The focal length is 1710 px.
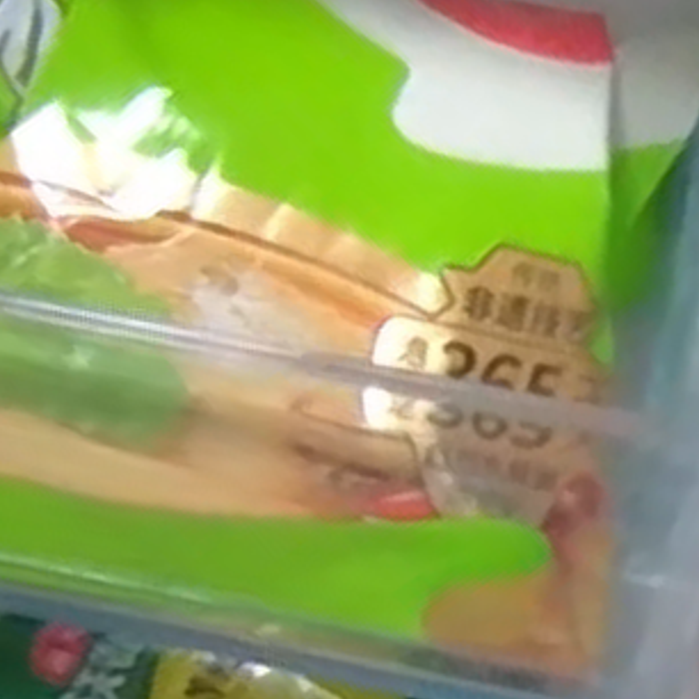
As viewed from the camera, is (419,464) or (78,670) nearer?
(419,464)

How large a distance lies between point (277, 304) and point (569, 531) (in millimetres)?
56

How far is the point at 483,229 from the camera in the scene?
10.09 inches

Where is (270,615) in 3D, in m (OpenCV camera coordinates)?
(-0.012, 0.039, 0.253)

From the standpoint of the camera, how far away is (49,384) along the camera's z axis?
9.95 inches

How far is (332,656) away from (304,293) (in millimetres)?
55

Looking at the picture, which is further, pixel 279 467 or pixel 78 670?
pixel 78 670

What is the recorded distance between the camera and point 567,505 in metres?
0.259

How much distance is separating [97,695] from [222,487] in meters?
0.115

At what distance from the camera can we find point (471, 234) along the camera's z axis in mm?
256

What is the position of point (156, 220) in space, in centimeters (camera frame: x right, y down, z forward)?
(-2.9, -1.9, 25.3)

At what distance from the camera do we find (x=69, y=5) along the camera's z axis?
270mm

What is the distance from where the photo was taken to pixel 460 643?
0.249 m

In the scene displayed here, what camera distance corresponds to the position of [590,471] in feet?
0.852

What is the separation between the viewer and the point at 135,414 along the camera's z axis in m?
0.253

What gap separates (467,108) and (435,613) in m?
0.077

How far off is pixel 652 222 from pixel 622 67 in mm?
29

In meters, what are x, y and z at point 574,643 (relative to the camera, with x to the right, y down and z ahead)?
(0.033, 0.043, 0.249)

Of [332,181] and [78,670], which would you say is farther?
[78,670]

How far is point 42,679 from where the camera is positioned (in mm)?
352

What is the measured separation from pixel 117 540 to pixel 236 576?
19mm
